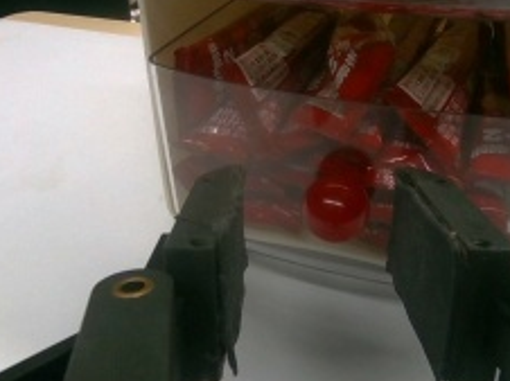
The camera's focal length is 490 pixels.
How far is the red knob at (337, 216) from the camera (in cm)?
10.1
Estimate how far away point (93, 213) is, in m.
0.213
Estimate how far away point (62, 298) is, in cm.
17.4
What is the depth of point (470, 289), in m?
0.072
